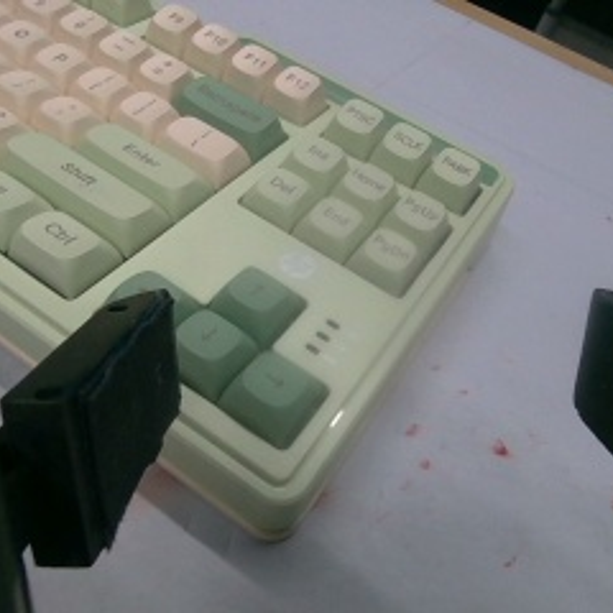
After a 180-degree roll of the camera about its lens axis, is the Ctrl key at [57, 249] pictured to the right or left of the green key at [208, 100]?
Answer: Right.
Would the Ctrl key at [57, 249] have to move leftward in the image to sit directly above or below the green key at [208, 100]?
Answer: No.
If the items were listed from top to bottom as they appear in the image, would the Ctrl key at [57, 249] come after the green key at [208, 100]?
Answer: Yes.
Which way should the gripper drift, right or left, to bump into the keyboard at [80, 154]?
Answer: Left.
